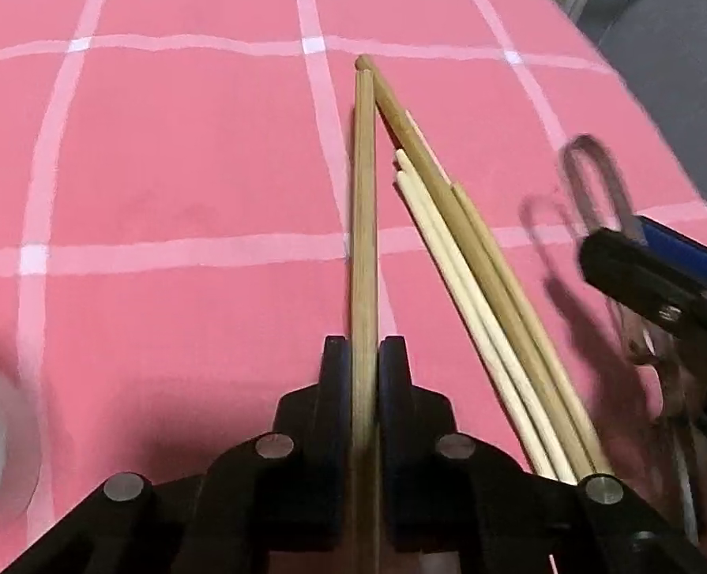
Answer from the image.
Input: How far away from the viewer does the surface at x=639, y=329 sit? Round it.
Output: 14 centimeters, roughly.
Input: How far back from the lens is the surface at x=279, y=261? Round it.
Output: Around 15 centimeters.
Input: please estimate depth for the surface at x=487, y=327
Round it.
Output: Somewhere near 15 centimeters.
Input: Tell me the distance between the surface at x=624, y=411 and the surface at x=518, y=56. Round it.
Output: I'd say 19 centimeters.
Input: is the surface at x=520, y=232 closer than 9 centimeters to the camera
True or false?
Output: false
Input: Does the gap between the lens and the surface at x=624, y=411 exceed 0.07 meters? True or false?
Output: true
